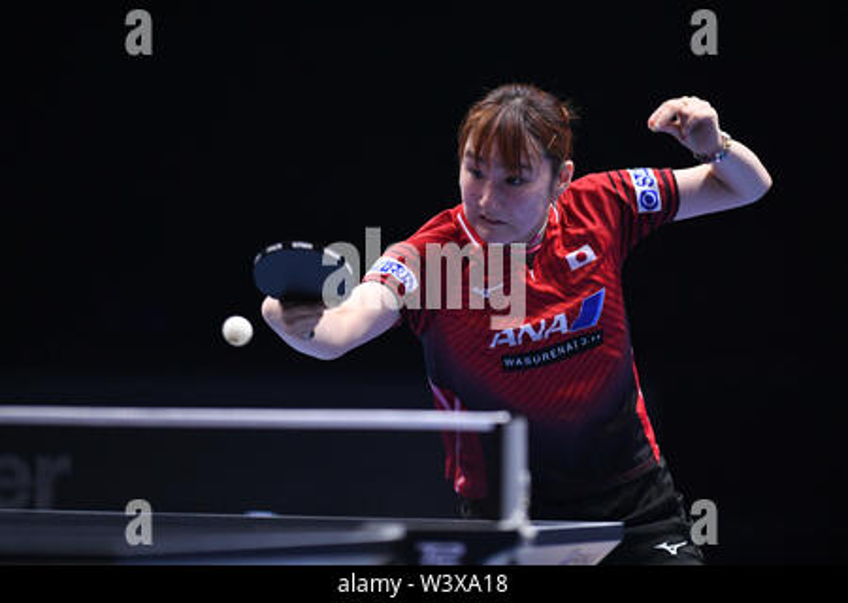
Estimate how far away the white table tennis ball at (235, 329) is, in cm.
423.0
